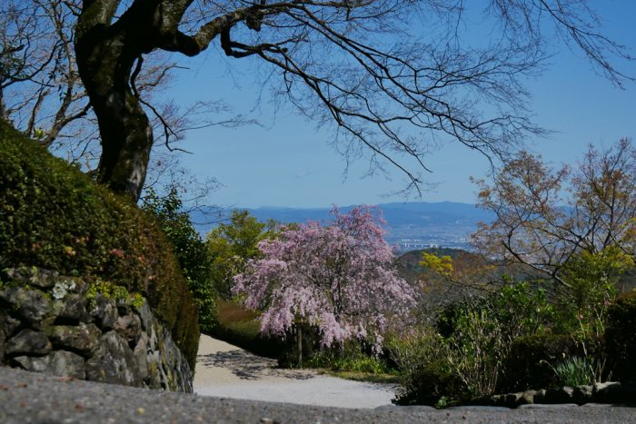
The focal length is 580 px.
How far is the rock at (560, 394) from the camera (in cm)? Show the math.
Edge pixels: (545, 395), (573, 394)
True size ≈ 33.4 cm
Apparent size = sqrt((573 - 545)^2 + (395 - 394)^2) = 28 px
Depth = focal length * true size / apparent size = 580 * 33.4 / 28 = 691.9 cm
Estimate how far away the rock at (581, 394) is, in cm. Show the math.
Edge pixels: (572, 393), (593, 393)
True size ≈ 24.2 cm
Apparent size = 593 - 572 = 21 px
Depth = focal length * true size / apparent size = 580 * 24.2 / 21 = 668.4 cm
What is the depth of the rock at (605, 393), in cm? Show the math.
Edge pixels: (593, 393), (621, 393)
True size ≈ 33.1 cm
Apparent size = 621 - 593 = 28 px
Depth = focal length * true size / apparent size = 580 * 33.1 / 28 = 685.6 cm
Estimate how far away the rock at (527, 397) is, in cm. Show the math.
Edge pixels: (517, 399), (534, 399)
True size ≈ 20.5 cm
Apparent size = 534 - 517 = 17 px
Depth = focal length * true size / apparent size = 580 * 20.5 / 17 = 699.4 cm
